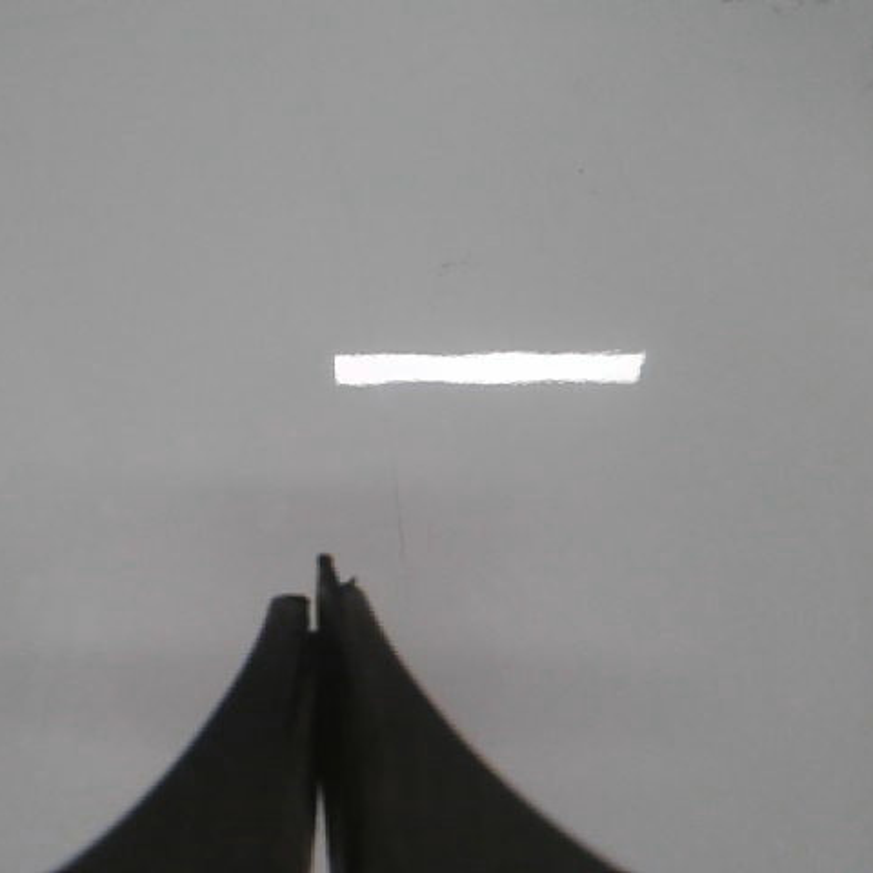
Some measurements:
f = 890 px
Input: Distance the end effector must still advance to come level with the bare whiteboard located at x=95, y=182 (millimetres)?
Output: Roughly 240 mm.
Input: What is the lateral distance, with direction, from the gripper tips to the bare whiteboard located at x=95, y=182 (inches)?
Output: Left: 3.2 in.
